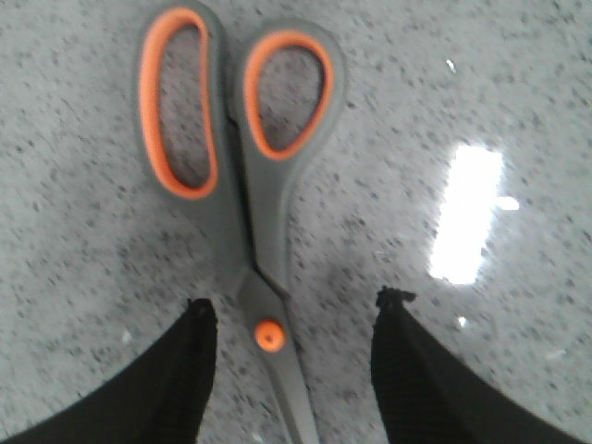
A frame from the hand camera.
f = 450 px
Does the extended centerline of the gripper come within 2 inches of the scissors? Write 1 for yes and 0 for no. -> 1
